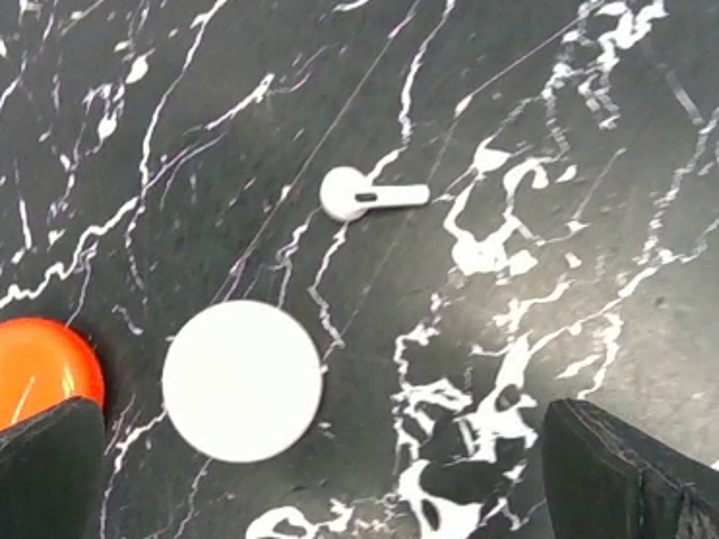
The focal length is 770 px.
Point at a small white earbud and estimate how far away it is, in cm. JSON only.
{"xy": [349, 194], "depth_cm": 23.3}
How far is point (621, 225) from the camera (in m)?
0.23
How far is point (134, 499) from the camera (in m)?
0.25
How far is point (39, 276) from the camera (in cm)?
26.4
